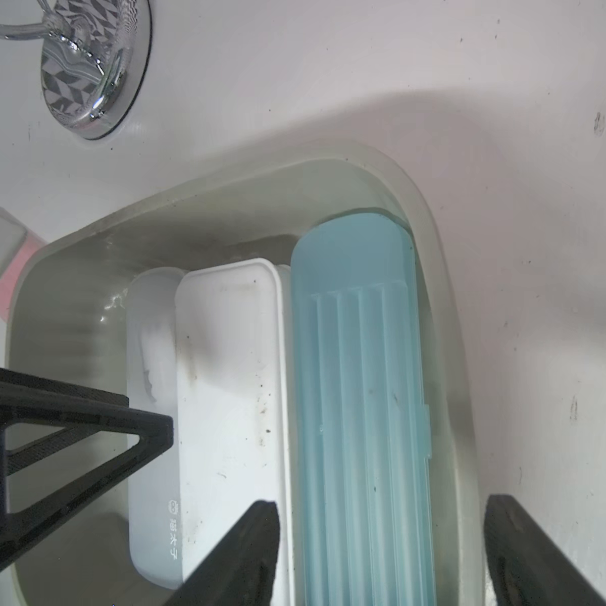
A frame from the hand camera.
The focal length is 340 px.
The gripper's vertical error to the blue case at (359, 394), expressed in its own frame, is 0.02 metres down.
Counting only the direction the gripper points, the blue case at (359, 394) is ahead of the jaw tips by 0.07 metres.
